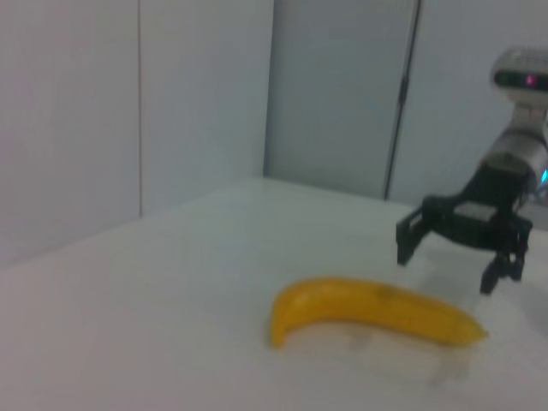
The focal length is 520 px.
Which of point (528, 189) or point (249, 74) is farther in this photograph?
point (249, 74)

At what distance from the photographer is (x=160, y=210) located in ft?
2.706

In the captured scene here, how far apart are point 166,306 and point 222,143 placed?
47.5cm

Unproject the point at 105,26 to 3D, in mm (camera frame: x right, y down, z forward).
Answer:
(-200, -224, 649)

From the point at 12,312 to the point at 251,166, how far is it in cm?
63.7

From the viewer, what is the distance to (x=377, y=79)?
3.245 ft

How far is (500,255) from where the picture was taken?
510mm

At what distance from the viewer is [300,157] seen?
1096 mm

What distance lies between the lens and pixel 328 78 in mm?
1030

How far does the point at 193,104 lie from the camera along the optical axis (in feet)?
2.780

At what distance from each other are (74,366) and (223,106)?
596 mm

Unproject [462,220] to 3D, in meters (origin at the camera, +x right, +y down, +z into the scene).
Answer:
(0.190, 0.012, 0.512)

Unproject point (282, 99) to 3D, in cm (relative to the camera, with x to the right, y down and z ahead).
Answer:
(2.9, -22.5, 108.4)

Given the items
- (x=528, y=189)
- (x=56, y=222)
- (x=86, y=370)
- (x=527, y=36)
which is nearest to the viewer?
(x=86, y=370)

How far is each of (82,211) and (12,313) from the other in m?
0.207

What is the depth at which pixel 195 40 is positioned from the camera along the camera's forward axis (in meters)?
0.819

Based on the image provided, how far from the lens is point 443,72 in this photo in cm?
93.7

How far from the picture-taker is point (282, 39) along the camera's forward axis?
3.456 ft

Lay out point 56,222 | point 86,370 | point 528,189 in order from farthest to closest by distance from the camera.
point 56,222 > point 528,189 > point 86,370

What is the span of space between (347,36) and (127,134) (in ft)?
1.617

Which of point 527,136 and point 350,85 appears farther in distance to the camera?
point 350,85

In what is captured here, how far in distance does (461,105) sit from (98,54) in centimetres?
62.4

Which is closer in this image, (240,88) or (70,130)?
(70,130)
